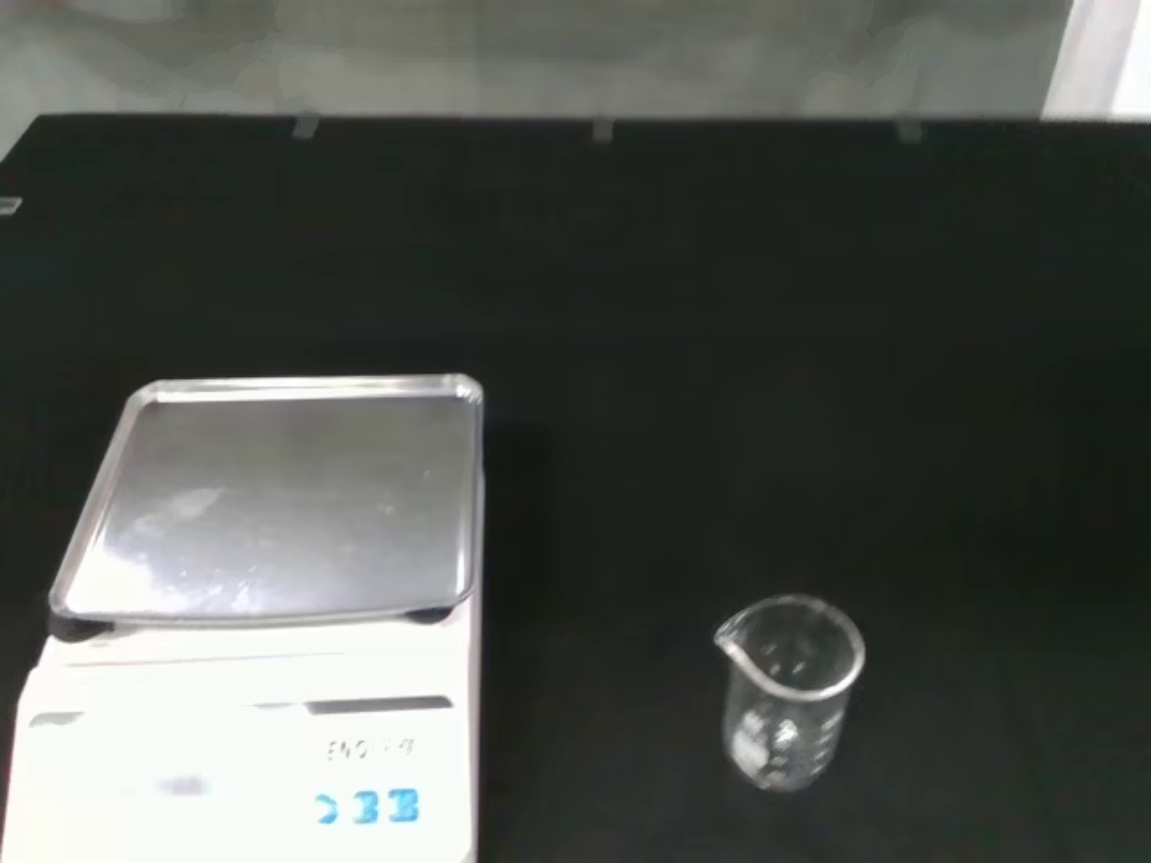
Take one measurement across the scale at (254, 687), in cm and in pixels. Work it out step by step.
Real span: about 18.1 cm
Edge pixels: (54, 619), (479, 619)
Span in the image = 479 - 54 = 425 px
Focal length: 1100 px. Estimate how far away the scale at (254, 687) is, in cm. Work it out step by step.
Depth = focal length * real span / span in the image = 1100 * 18.1 / 425 = 46.8 cm
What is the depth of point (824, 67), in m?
1.277
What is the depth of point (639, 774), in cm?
49.9
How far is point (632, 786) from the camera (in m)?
0.494
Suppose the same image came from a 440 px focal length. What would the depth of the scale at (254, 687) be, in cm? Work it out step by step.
Depth = focal length * real span / span in the image = 440 * 18.1 / 425 = 18.7 cm
